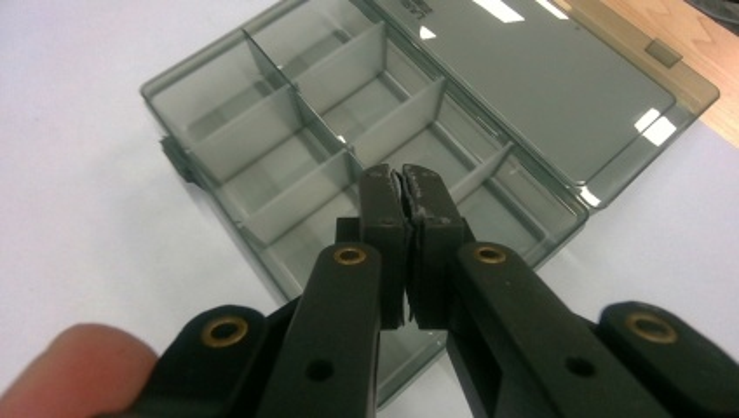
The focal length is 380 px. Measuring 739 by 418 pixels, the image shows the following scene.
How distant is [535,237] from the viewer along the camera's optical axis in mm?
206

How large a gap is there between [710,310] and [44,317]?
0.349 meters

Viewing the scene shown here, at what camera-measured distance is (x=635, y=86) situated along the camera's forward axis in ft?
0.764

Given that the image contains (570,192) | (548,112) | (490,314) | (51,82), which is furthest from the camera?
(51,82)

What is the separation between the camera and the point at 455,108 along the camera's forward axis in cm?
23.1

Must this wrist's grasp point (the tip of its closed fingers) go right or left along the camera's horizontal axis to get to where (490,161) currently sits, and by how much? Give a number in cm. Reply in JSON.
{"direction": "right", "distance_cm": 4.8}

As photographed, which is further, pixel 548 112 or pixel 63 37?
pixel 63 37

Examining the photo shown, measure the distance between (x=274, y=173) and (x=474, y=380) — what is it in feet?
0.592

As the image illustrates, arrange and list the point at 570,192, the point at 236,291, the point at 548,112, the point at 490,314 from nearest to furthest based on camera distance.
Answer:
the point at 490,314, the point at 570,192, the point at 236,291, the point at 548,112

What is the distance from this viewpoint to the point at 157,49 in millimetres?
257

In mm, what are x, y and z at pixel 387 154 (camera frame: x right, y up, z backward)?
(11, 32, -221)

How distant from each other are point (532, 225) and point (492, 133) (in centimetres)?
5.7

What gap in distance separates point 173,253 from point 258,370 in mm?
180

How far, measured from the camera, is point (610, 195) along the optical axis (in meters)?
0.213

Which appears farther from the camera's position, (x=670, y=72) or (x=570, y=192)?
(x=670, y=72)

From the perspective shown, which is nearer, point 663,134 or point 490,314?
point 490,314

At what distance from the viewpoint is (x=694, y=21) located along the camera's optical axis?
25.1cm

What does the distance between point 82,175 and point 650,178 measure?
1.099ft

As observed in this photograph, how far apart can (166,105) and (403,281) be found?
191 millimetres

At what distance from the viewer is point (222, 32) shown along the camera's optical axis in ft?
0.855

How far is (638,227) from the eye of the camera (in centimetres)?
20.7

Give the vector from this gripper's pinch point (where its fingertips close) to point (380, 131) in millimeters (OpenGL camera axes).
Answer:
(-3, 46, -79)

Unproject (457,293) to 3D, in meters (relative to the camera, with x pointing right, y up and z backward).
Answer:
(0.018, -0.017, -0.076)

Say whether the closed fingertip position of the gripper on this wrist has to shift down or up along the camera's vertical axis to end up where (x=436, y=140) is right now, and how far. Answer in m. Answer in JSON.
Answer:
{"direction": "up", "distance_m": 0.047}

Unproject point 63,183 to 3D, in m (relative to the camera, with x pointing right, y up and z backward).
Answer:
(-0.183, 0.015, -0.225)

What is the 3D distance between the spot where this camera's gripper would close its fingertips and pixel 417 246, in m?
0.028

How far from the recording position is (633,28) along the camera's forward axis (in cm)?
24.3
